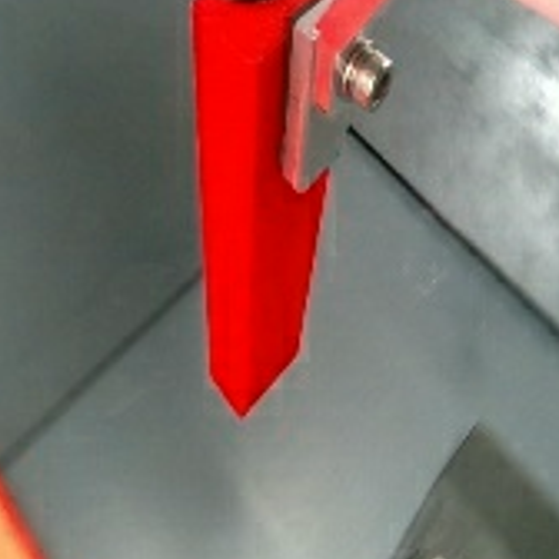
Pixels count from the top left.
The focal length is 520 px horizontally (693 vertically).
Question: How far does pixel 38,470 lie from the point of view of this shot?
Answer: 0.347 m.

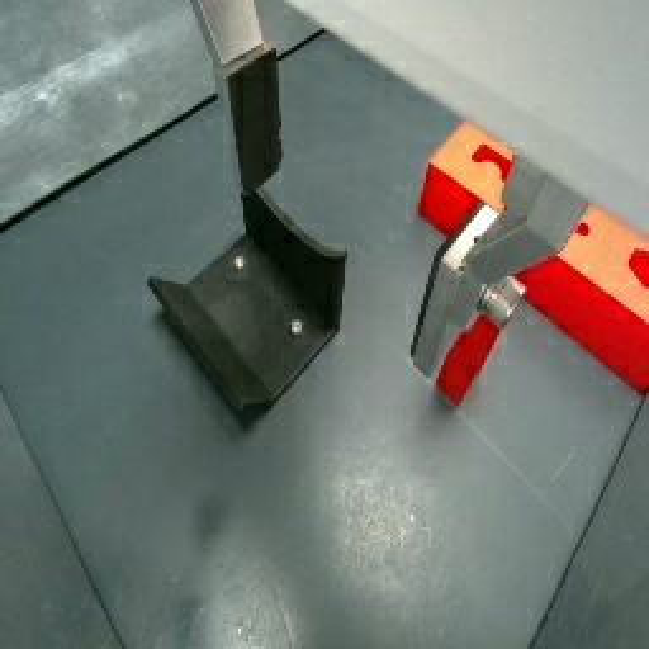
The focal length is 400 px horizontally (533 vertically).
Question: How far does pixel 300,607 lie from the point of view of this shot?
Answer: 0.254 m.

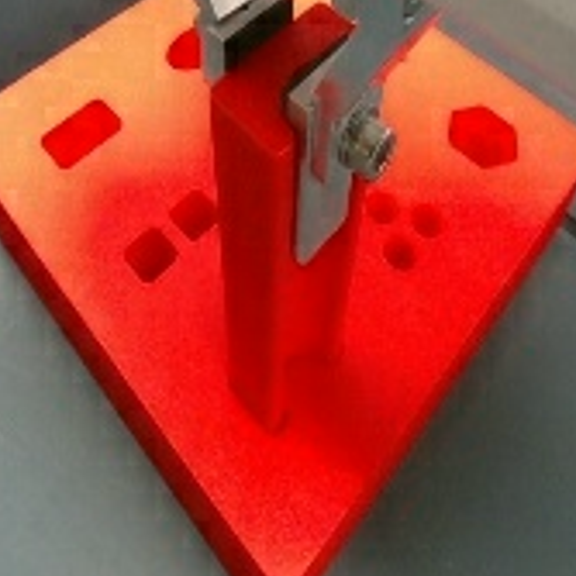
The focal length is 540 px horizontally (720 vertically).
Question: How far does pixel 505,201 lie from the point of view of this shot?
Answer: 0.253 m.

